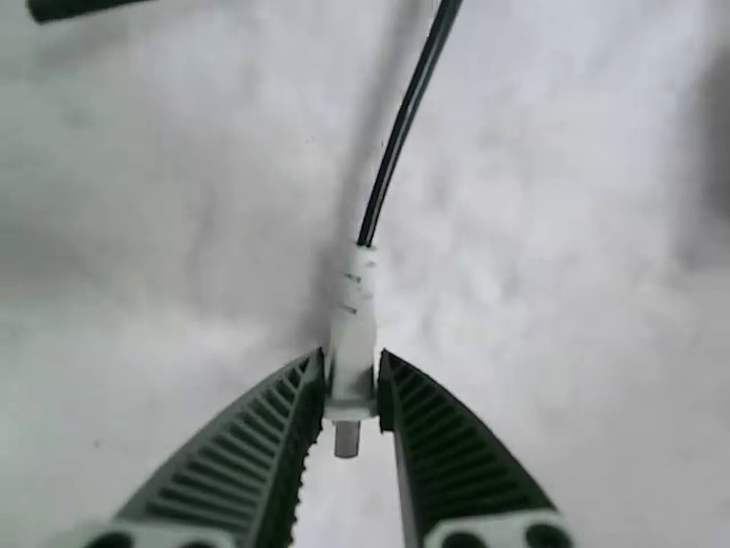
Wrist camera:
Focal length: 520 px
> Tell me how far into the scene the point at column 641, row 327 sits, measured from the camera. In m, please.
It's about 0.132 m away.
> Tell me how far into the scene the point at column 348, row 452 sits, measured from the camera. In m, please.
It's about 0.125 m away.
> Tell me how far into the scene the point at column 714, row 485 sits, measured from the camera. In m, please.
It's about 0.157 m away.
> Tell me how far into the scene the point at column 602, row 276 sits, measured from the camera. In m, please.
It's about 0.127 m away.
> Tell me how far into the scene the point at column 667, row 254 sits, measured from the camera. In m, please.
It's about 0.123 m away.
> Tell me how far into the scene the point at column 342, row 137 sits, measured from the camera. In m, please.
It's about 0.112 m away.
